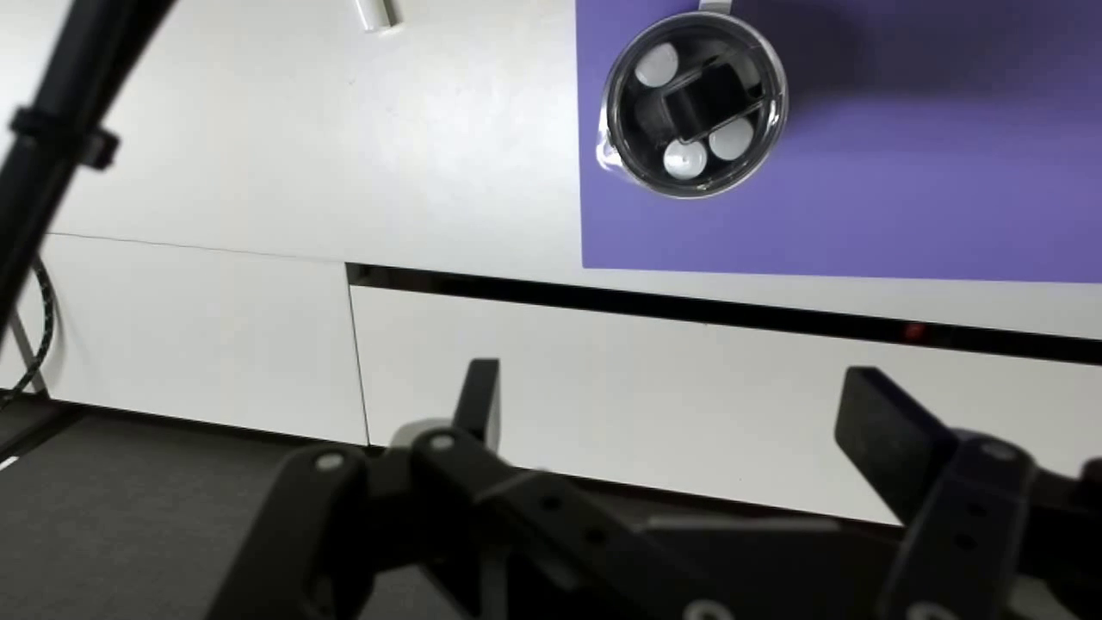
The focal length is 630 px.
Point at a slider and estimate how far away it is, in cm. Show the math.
Pixel: (705, 100)
Opposite edges: (672, 121), (740, 80)
Apparent span = √((740 - 672)² + (121 - 80)²) = 79 px
Real span ≈ 3.5 cm
Depth = focal length · real span / apparent span = 630 · 3.5 / 79 = 27.9 cm
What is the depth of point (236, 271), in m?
0.51
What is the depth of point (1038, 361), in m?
0.42
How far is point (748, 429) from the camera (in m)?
0.48
